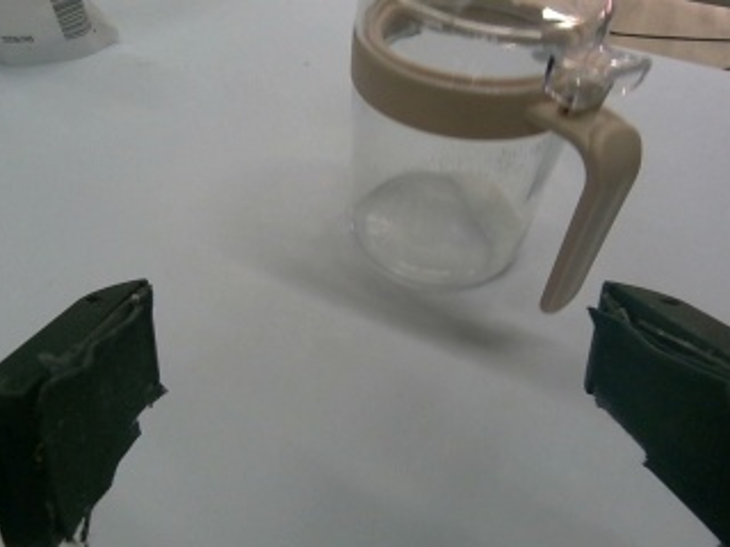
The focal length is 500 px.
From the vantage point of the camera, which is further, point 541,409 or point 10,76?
point 10,76

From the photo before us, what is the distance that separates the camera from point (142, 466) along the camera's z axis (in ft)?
0.53

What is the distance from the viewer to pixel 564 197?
10.11 inches

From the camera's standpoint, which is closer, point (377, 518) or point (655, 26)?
point (377, 518)

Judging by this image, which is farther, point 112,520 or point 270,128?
point 270,128

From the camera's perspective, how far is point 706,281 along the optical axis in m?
0.23

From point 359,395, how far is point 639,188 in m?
0.19

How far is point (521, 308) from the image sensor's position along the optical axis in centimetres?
21.1

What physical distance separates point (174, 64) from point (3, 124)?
4.37 inches

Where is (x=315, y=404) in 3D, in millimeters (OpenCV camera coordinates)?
(-18, 47, 179)

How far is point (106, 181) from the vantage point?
0.814 feet

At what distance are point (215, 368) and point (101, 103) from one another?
20.6 centimetres

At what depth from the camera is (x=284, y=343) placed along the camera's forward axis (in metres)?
0.19

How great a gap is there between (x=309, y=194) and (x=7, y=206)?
0.492 ft

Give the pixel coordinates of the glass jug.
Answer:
(468, 147)

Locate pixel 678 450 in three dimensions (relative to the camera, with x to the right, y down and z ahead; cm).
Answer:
(4.6, 2.6, 7.7)

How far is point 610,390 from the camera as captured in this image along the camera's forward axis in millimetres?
90

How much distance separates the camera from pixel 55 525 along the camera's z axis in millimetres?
61
